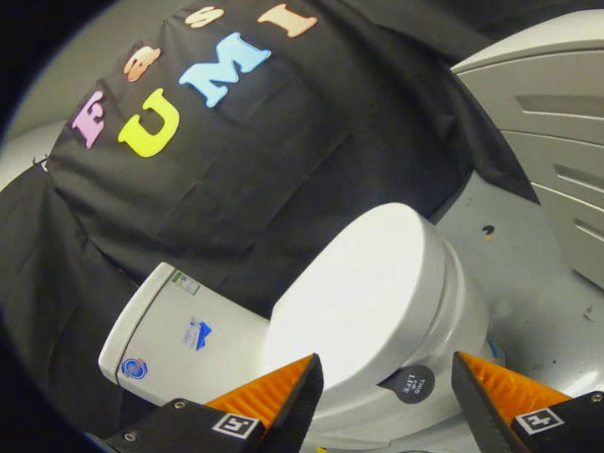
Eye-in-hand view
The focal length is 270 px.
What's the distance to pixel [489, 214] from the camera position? By my estimate, pixel [489, 214] is 81.4 centimetres from the camera.
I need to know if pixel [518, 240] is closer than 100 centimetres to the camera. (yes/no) yes
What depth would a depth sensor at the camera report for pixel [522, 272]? The distance between the lens and pixel [522, 272] is 52.9 centimetres.
